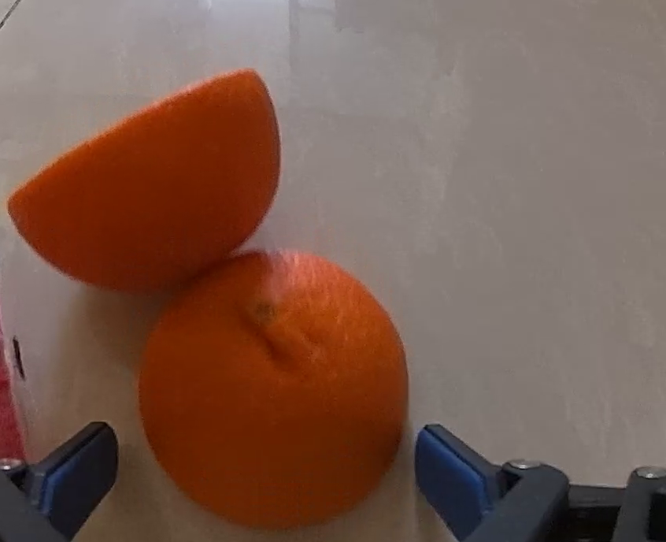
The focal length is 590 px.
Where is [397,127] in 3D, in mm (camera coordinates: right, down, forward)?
(23, -50, 201)

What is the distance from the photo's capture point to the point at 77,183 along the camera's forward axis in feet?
0.376

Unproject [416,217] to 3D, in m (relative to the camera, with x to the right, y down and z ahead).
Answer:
(0.026, -0.017, 0.183)

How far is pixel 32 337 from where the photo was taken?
0.509ft

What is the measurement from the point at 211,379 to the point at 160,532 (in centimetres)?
4.4

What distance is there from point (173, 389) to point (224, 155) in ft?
0.180

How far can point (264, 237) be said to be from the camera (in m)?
0.176

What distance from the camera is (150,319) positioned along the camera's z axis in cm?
16.0

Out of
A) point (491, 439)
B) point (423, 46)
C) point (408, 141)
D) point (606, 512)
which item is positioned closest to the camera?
point (606, 512)

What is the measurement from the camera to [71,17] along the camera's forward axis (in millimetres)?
230

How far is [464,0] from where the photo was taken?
24.4cm

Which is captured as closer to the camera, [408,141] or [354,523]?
[354,523]

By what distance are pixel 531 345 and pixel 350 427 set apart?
6.6 cm

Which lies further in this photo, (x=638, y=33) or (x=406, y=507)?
(x=638, y=33)

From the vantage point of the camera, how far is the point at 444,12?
0.781 ft

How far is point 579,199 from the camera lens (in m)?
0.191

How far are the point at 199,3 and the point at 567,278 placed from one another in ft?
0.612

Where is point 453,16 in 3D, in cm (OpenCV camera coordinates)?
(5.5, -11.1, 23.7)

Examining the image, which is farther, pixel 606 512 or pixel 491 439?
pixel 491 439

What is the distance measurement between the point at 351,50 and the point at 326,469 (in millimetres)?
161

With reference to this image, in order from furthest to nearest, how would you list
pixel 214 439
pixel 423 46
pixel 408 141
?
pixel 423 46
pixel 408 141
pixel 214 439

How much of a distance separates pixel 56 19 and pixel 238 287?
18.3 cm

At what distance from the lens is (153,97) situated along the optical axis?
0.670 ft
